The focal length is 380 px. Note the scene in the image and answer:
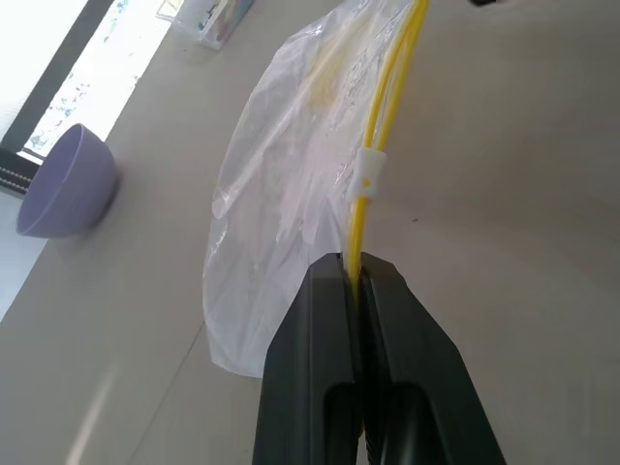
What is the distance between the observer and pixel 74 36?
65.4 cm

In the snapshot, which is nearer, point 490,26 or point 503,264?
point 503,264

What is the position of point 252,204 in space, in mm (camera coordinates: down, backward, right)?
(-17, -202, -29)

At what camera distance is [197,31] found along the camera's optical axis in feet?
1.315

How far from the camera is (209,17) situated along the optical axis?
1.328 feet

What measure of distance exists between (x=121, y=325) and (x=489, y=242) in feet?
0.875

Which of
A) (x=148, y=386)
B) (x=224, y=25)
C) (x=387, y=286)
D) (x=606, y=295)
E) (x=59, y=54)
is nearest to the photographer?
(x=387, y=286)

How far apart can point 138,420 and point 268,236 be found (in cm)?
14.7

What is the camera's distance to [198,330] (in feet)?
0.720

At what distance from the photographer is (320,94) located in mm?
199

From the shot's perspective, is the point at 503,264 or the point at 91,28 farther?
the point at 91,28

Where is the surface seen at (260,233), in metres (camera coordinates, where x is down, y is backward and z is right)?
(-0.001, -0.187, -0.023)

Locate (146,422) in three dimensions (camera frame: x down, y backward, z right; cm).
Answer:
(10.9, -22.1, -9.4)

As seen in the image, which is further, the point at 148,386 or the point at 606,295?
the point at 148,386

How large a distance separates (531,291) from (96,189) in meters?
0.413

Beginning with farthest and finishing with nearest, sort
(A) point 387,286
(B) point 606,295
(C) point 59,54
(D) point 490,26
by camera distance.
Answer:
(C) point 59,54 → (D) point 490,26 → (B) point 606,295 → (A) point 387,286

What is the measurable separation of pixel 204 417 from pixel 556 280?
0.166 metres

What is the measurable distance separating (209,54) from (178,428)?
0.362 meters

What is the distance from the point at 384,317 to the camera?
0.067m

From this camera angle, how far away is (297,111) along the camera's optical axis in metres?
0.206

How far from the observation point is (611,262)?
0.341 feet

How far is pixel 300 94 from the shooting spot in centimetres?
21.3

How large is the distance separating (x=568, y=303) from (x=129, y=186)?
40.0 cm
